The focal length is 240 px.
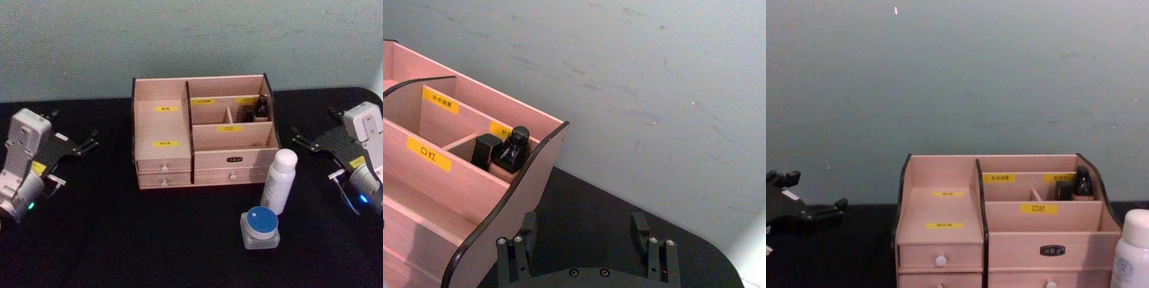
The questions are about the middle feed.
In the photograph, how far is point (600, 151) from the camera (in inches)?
16.86

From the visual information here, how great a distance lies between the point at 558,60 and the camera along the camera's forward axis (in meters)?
0.392

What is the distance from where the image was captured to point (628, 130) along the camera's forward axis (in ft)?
1.316

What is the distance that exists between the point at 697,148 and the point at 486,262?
0.342 meters

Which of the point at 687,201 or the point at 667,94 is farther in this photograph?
the point at 687,201

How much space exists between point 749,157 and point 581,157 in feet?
0.887

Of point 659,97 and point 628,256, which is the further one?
point 659,97

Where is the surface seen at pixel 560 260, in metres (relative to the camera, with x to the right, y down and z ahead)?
(-0.017, 0.139, 0.280)

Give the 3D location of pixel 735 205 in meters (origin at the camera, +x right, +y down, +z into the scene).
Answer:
(0.272, 0.104, 0.395)

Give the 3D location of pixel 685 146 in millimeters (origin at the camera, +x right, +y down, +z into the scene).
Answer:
(180, 5, 385)

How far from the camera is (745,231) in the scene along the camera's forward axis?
40.5 cm

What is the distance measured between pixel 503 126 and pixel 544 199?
15.6 cm

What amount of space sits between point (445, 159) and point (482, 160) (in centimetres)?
3.2

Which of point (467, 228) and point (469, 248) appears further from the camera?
point (467, 228)

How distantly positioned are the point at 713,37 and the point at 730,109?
107 millimetres

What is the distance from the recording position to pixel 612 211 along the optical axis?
397 mm

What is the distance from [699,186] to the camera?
40.0 centimetres

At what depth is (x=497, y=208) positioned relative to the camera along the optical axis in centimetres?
18.3

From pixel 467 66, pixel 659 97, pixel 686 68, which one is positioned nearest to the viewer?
pixel 686 68

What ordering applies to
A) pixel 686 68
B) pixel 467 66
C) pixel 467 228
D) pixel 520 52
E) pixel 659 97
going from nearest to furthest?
1. pixel 467 228
2. pixel 686 68
3. pixel 659 97
4. pixel 520 52
5. pixel 467 66

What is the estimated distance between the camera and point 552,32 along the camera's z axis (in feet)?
1.245

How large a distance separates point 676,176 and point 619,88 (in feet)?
0.588

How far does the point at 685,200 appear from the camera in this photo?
0.416m
